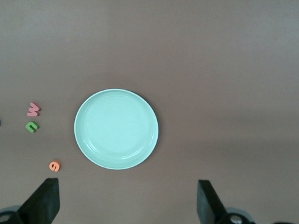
- farther one between pixel (210, 41) and pixel (42, 182): pixel (42, 182)
- farther one between pixel (27, 34) and pixel (245, 202): pixel (245, 202)
- farther one between pixel (64, 210) and pixel (101, 25): pixel (64, 210)
- depth of the green plate at pixel (117, 129) (meters): 0.578
- range to pixel (113, 141) (meters): 0.586
- distance pixel (245, 202) to pixel (64, 210) (meters): 0.478
